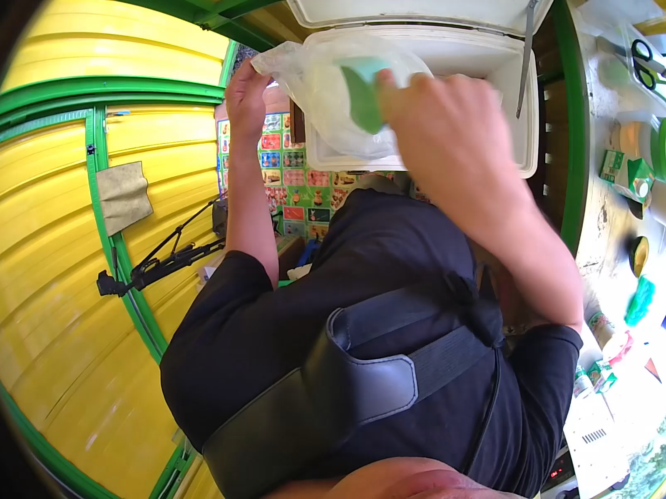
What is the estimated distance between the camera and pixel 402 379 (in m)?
0.15

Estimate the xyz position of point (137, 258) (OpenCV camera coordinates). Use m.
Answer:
(-0.896, 0.050, 0.917)

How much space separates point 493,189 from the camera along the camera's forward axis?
130 mm

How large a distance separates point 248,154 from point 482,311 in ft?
1.14

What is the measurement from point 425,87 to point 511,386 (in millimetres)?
259

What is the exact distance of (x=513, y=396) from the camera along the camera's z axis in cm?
16.3

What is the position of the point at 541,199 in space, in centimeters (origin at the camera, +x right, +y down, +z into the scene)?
(113.0, -27.3, 104.4)

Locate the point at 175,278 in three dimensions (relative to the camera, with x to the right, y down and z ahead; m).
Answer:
(-0.737, 0.138, 1.031)

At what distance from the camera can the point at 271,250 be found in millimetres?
420

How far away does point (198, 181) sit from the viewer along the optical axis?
1576 millimetres

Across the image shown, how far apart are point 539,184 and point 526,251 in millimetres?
1343

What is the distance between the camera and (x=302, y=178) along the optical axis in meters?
1.34

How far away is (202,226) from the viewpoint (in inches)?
40.93

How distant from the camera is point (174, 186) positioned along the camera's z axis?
4.442 ft

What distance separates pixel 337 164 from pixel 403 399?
459mm

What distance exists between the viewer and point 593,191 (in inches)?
11.81
